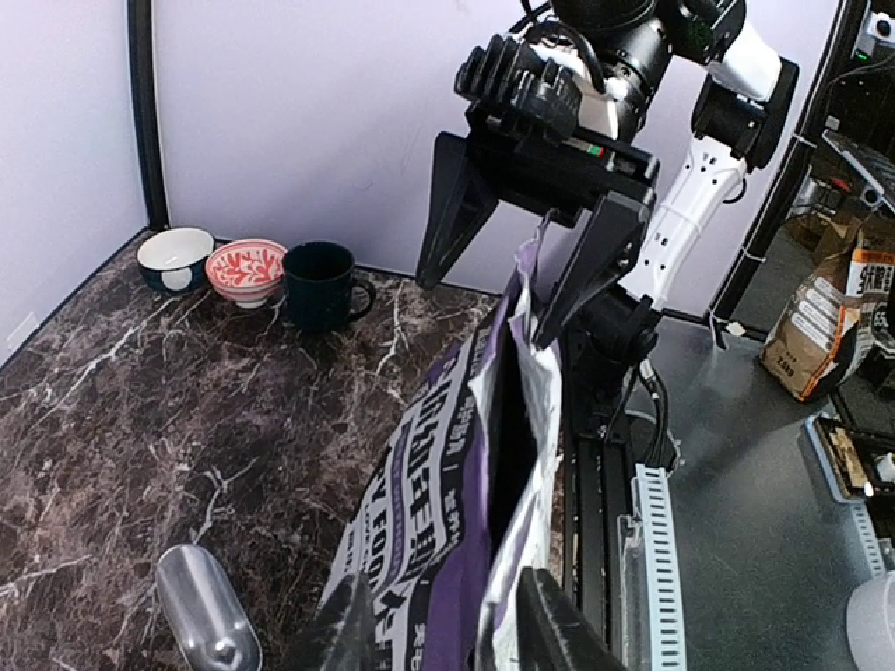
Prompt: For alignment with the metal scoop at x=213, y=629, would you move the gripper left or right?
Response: I'd say left.

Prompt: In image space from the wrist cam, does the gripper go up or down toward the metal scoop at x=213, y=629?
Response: Shift down.

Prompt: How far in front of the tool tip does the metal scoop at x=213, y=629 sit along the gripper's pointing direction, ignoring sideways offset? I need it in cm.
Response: That'd be 10.7 centimeters.

